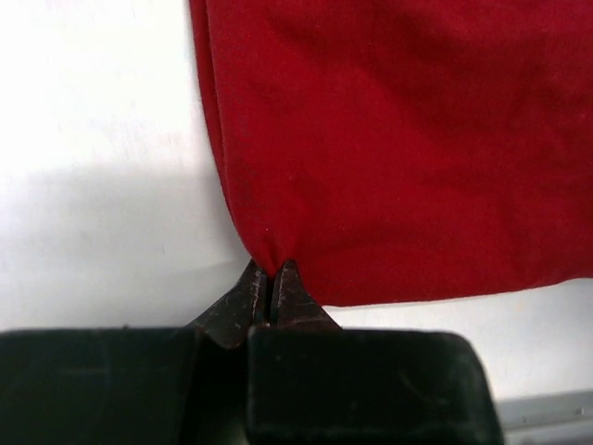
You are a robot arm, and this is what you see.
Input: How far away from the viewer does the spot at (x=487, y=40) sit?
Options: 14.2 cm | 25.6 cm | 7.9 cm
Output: 14.2 cm
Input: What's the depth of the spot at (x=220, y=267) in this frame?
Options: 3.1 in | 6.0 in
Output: 6.0 in
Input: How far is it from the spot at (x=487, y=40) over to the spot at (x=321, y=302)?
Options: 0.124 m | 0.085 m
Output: 0.124 m
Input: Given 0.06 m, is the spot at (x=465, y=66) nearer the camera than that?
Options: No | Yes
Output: No
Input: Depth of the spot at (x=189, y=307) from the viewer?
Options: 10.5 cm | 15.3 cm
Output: 15.3 cm
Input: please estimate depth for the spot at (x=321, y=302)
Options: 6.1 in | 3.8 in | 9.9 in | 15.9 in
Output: 6.1 in
